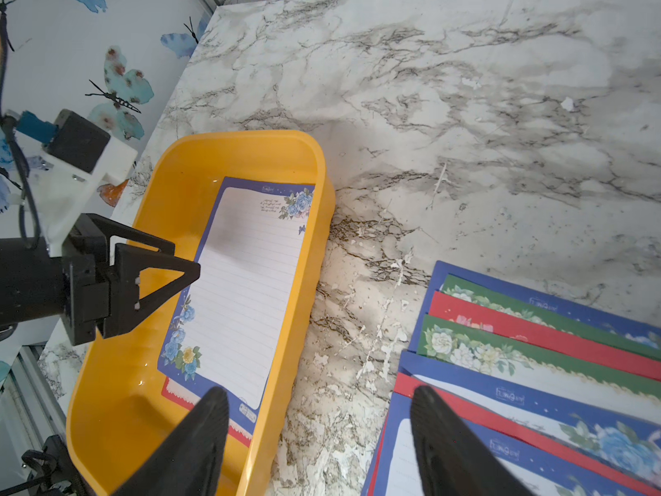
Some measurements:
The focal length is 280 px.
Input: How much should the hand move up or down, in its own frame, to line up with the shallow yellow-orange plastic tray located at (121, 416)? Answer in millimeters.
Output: The TCP, moving up or down in the gripper's own frame to center on the shallow yellow-orange plastic tray located at (121, 416), needs to go 225 mm down.
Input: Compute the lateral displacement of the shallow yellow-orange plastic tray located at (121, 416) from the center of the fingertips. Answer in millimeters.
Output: For the shallow yellow-orange plastic tray located at (121, 416): 227 mm left.
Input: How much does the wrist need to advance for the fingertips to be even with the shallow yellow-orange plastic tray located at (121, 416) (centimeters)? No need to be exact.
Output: I'd say 14 cm.
